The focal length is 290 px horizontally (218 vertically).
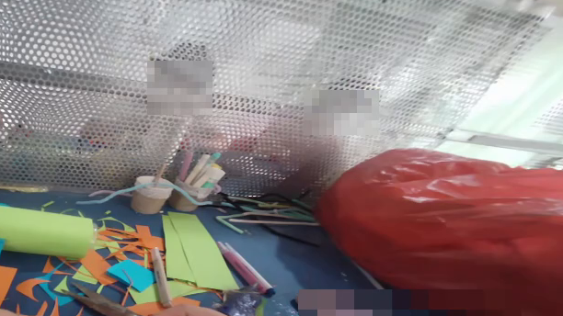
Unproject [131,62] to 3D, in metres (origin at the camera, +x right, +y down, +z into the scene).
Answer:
(-0.853, -0.848, 1.909)

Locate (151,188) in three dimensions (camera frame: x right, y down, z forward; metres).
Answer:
(-0.180, 0.051, 0.459)

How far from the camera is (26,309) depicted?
17.6cm

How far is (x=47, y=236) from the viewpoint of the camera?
0.244 meters

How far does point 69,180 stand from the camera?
0.465 meters

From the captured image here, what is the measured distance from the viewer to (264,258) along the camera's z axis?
47.1 cm

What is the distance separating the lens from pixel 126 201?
1.649 feet

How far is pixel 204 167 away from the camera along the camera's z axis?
1.770 feet

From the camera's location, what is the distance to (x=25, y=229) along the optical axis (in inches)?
9.06

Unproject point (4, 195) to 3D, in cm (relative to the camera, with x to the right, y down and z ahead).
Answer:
(-42.1, 5.6, 35.6)

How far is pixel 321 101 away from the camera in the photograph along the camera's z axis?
1.951 metres

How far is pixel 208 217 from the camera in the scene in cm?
55.8
